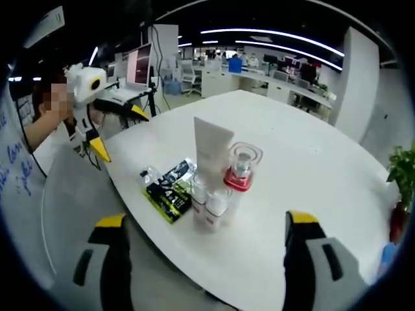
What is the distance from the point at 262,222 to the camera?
239 mm

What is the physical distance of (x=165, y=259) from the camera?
0.617ft

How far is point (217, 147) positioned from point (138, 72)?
27.01 inches

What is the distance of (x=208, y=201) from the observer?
17.4 centimetres

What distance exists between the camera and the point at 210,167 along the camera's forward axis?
0.616 ft

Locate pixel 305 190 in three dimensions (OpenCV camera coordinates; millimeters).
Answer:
(273, 98, 293)

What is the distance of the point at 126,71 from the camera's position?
644mm

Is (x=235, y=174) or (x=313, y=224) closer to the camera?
(x=313, y=224)

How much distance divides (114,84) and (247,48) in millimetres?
4872

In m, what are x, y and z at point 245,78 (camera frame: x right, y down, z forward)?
(0.880, -1.738, 2.648)

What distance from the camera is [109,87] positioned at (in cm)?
98.7

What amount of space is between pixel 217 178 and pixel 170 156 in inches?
9.75

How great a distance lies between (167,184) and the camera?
311 millimetres

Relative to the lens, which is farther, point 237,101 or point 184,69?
point 184,69

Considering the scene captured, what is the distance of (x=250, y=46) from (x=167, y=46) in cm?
296.3

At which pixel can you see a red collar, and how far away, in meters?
(238,181), 0.167 meters

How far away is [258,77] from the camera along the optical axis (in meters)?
2.255

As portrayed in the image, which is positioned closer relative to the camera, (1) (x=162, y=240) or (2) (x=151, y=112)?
(1) (x=162, y=240)
